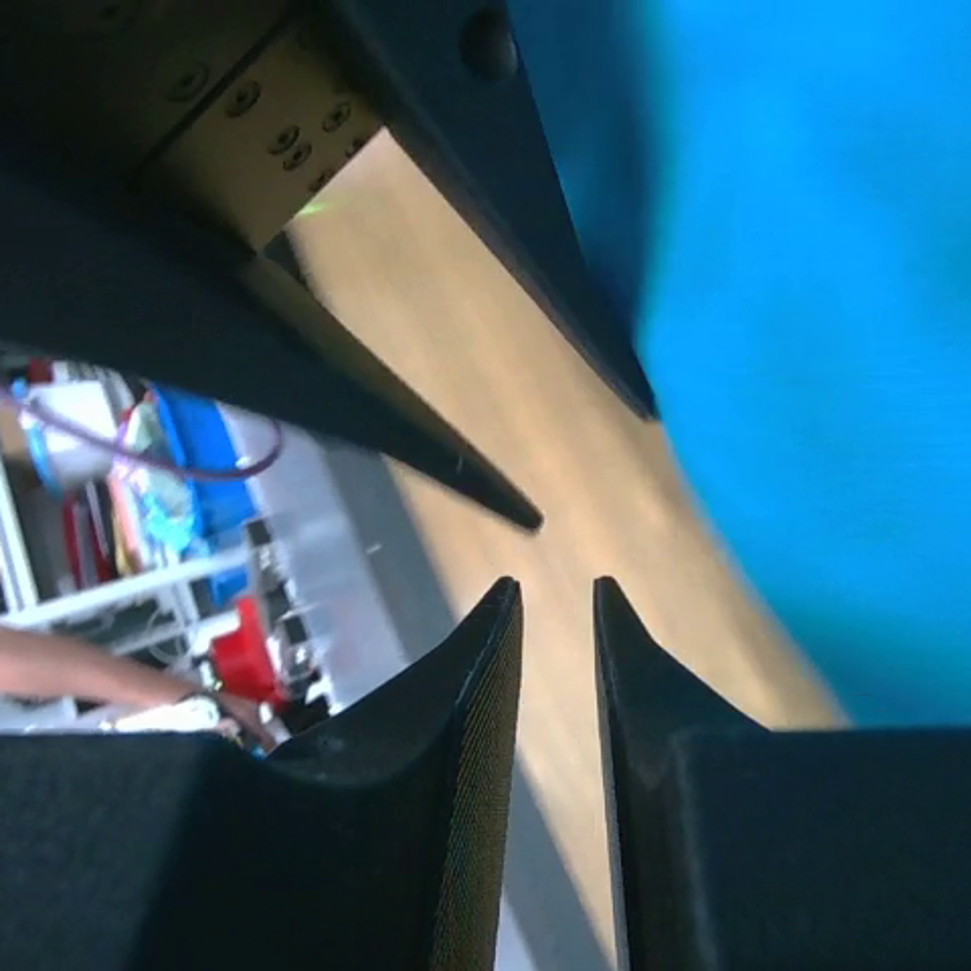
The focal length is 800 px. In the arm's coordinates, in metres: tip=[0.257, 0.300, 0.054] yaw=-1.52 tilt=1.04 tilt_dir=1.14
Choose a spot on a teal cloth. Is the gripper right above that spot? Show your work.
Teal cloth: at (911, 241)
Going straight down, the gripper lands at: (720, 533)
Error right in the image ≈ 0.039 m
Error up in the image ≈ 0.066 m
Image right, in the arm's axes = (cos(yaw), sin(yaw)) = (cos(-1.52), sin(-1.52)) = (0.051, -0.999)
Image up, in the arm's axes = (-sin(yaw), cos(yaw)) = (0.999, 0.051)
Move = error right × image right + error up × image up = 0.039 × (0.051, -0.999) + 0.066 × (0.999, 0.051) = (0.068, -0.036) m
New position = tip + move = (0.257, 0.300) + (0.068, -0.036) = (0.325, 0.264) m
Distance to move = √(0.068² + (-0.036)²) = 0.077 m
Lined up (within 0.02 m)? 0.077 ≥ 0.02, so no
